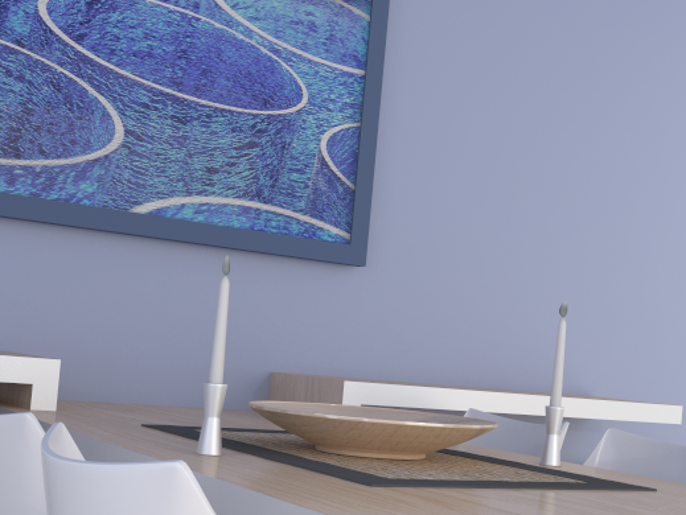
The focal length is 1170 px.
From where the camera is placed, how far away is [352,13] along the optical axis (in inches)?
146

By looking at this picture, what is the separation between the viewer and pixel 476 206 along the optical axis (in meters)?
3.99

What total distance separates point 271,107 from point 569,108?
3.95ft

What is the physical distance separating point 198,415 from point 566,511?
167 cm

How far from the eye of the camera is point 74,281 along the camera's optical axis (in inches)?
131

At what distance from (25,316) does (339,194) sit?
99cm

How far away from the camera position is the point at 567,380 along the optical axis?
13.7ft

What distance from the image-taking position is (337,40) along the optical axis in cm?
367

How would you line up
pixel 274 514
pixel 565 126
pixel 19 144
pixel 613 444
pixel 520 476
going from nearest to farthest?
pixel 274 514 < pixel 520 476 < pixel 613 444 < pixel 19 144 < pixel 565 126

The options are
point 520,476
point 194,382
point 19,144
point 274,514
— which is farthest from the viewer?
point 194,382

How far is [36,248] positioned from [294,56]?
0.95 meters

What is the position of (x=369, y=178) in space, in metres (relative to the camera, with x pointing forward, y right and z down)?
(3.71, 0.09, -0.24)

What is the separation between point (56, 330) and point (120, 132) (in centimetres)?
57

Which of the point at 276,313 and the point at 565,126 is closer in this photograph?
the point at 276,313

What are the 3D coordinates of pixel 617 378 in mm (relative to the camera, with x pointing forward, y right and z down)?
(4283, 1024, 449)

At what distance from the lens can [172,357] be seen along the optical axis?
3459mm

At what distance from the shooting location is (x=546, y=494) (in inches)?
71.5

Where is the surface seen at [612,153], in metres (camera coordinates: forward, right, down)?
(4.29, 0.99, -0.38)

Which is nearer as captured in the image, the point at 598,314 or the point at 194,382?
the point at 194,382

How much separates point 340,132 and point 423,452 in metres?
1.64

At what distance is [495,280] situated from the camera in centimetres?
402

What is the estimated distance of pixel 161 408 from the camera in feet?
10.8

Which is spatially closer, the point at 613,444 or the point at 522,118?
the point at 613,444
